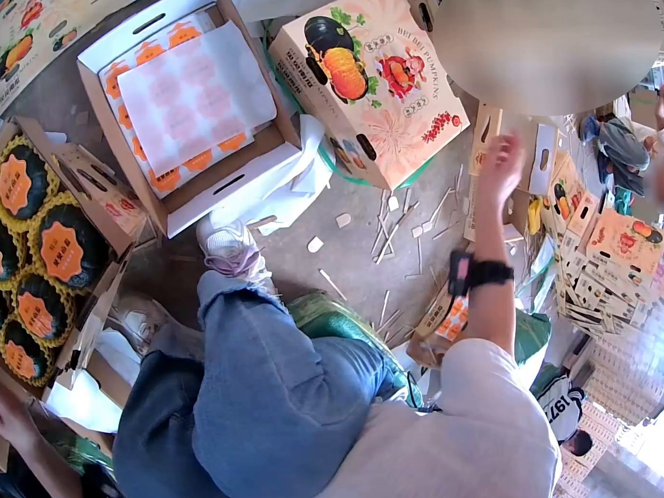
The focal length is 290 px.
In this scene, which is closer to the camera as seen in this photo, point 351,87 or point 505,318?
point 505,318

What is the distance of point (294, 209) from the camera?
0.558 m

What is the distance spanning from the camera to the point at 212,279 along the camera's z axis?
1.248 feet

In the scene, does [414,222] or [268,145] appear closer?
[268,145]

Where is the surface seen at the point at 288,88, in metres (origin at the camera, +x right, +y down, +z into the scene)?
(-0.080, -0.285, 0.464)

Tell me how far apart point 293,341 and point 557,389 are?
5.594ft

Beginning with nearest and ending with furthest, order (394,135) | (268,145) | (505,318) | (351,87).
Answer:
(505,318) < (351,87) < (394,135) < (268,145)

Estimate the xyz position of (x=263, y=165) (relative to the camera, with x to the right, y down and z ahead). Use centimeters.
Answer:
(-11.8, -14.2, 47.7)

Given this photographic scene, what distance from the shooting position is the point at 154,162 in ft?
1.387

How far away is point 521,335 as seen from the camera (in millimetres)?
766

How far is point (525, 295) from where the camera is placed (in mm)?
1038

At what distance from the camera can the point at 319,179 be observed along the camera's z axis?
0.539m

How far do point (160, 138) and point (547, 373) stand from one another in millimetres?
2074

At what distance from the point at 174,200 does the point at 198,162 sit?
0.276 feet

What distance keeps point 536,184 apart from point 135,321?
1068 millimetres

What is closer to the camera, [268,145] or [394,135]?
[394,135]

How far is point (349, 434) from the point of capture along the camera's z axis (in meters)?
0.210

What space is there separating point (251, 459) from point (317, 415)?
0.190 feet

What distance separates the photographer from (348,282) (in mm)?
674

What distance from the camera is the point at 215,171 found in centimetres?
49.1

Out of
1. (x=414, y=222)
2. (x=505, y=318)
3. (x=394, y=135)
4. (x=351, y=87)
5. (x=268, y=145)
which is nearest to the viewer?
(x=505, y=318)

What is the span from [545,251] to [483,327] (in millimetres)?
866

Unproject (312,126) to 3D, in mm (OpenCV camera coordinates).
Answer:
(-34, -205, 463)
